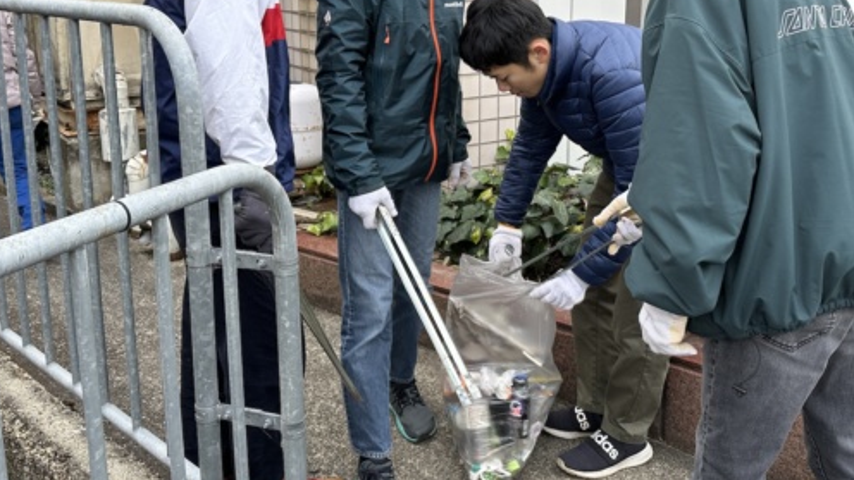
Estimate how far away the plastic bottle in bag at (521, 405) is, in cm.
279.5
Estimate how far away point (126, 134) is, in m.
3.468
